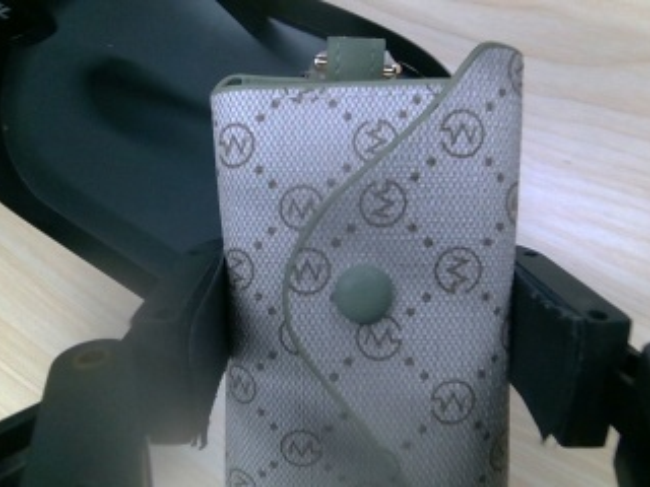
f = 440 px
The grey patterned key pouch located at x=366, y=153 lies at a distance from the spot at pixel x=328, y=404 of about 0.05 metres.
The spot at pixel x=179, y=250 lies at a distance from the spot at pixel x=114, y=258 of about 0.04 metres.
The spot at pixel x=598, y=370 lies at a distance from the spot at pixel x=492, y=78 of about 0.05 metres.
The spot at pixel x=482, y=451 lies at a distance from the spot at pixel x=177, y=299 of about 0.06 metres.
Looking at the spot at pixel x=598, y=370 and the spot at pixel x=114, y=258, the camera sits closer to the spot at pixel x=598, y=370.
Of the spot at pixel x=179, y=250 and the spot at pixel x=328, y=404, the camera is farther from the spot at pixel x=179, y=250.
